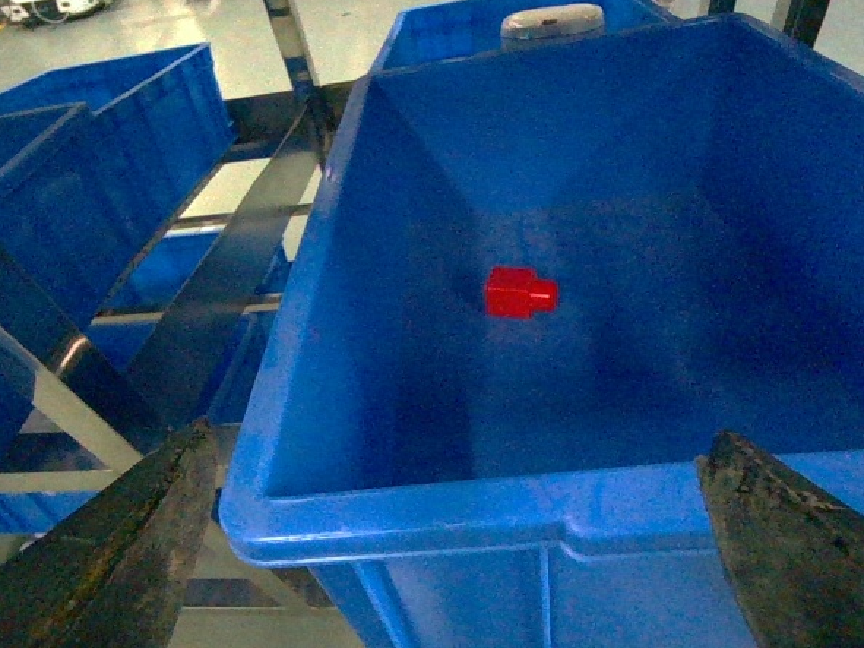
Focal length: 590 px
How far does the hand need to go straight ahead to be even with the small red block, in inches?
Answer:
14.1 in.
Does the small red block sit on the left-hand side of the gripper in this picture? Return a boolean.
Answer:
False
